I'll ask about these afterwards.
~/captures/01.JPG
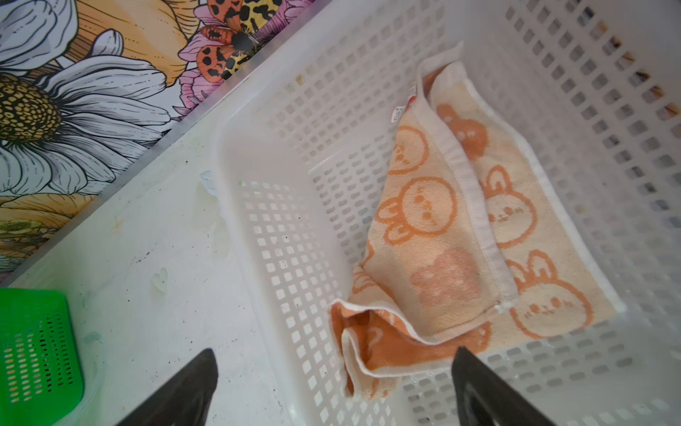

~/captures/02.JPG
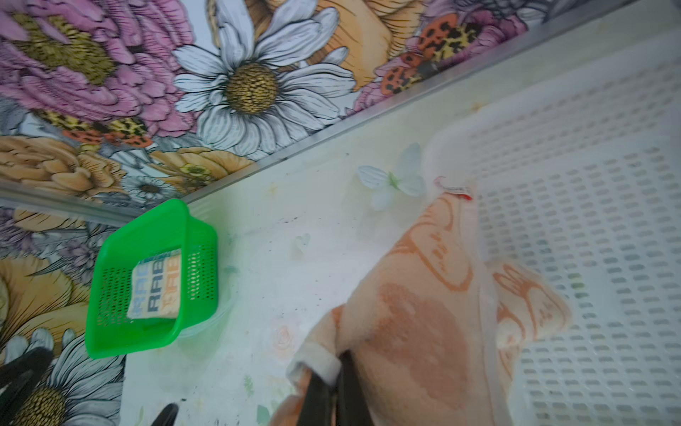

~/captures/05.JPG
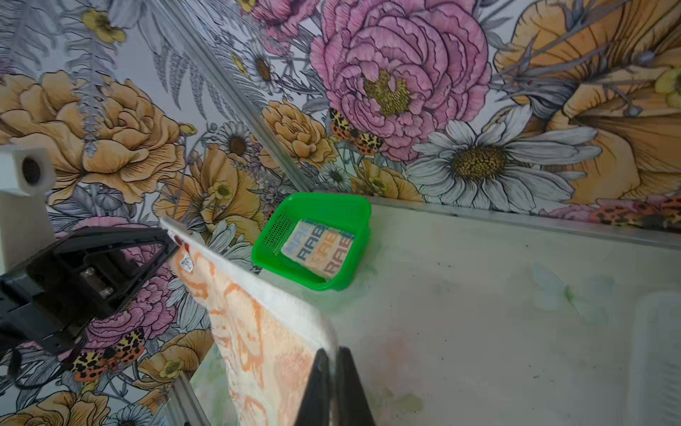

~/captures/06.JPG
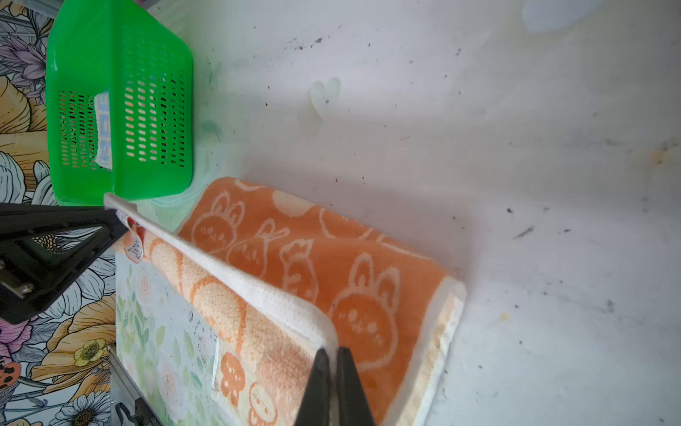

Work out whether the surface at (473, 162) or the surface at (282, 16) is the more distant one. I'd go with the surface at (282, 16).
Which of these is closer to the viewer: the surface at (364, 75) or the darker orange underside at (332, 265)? Going with the darker orange underside at (332, 265).
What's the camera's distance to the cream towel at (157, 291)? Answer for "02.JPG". Somewhere near 554 mm.
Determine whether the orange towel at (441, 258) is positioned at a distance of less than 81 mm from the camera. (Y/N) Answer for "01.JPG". N.
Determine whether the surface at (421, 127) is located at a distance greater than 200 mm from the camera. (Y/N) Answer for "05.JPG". Y.
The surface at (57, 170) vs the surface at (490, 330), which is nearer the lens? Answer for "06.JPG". It's the surface at (490, 330).
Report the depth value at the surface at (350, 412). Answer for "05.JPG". Around 63 mm.
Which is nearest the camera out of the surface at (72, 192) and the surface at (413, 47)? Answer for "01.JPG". The surface at (413, 47).
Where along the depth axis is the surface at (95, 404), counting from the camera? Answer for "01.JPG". It's 389 mm away.
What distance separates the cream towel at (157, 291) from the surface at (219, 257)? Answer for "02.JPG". Roughly 172 mm in a straight line.
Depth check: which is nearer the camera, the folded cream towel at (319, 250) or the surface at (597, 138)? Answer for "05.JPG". That would be the surface at (597, 138).
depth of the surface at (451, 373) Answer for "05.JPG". The depth is 424 mm.
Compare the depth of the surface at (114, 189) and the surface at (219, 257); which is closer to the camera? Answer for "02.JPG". The surface at (219, 257) sits closer.
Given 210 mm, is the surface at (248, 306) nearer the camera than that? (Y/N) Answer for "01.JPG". N.
